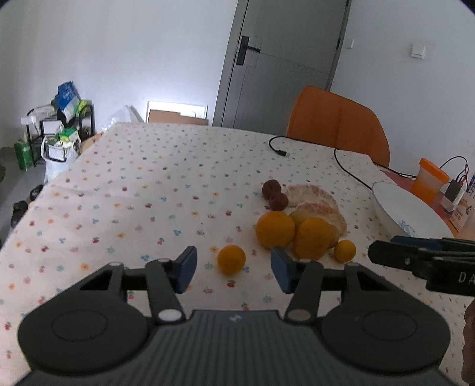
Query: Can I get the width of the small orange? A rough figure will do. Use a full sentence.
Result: The real width of the small orange is roughly 0.03 meters.
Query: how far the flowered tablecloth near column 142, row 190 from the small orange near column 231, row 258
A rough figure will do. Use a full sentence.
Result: The distance of the flowered tablecloth from the small orange is about 0.14 meters.
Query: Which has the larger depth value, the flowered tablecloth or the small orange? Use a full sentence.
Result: Between the flowered tablecloth and the small orange, the greater distance from the camera belongs to the flowered tablecloth.
